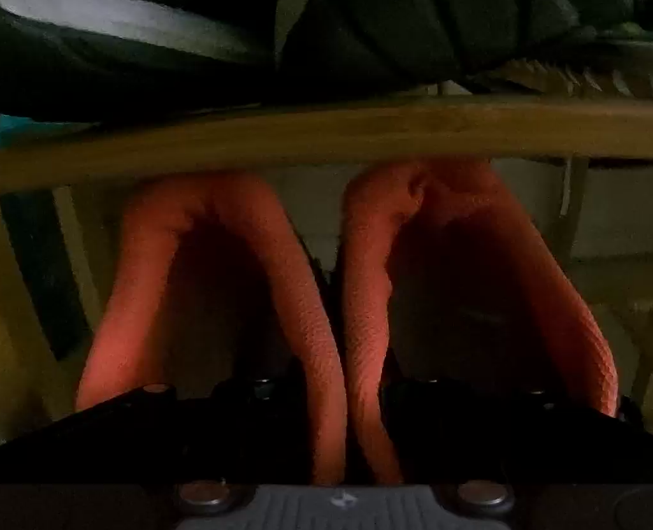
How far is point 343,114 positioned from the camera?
0.278 ft

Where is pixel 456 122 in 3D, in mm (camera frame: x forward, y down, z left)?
(82, -26, -24)

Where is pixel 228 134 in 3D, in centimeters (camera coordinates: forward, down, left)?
(8.5, -2.4, 1.8)

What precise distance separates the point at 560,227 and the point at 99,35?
866mm

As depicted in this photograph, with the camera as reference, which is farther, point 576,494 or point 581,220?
point 581,220

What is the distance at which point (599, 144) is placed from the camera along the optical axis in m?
0.081

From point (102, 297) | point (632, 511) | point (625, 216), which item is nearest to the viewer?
point (632, 511)

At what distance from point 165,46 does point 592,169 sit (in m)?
0.827

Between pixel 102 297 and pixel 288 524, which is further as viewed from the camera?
pixel 102 297

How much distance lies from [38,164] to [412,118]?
88 millimetres

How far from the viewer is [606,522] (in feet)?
0.154

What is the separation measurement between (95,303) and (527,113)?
0.507 m

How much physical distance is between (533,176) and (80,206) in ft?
2.352

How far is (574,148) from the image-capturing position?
0.269 ft

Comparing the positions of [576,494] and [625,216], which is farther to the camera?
[625,216]

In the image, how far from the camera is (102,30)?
0.068 m

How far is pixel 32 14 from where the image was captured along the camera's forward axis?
60 millimetres

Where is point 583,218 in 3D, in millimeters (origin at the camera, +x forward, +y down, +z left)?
(777, -81, -470)

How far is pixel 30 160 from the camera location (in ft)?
0.325

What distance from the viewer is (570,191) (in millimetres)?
746

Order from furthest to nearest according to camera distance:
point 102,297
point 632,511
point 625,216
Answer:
1. point 625,216
2. point 102,297
3. point 632,511

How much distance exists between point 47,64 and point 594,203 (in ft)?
2.894

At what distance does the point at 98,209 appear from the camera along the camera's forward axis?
0.476m
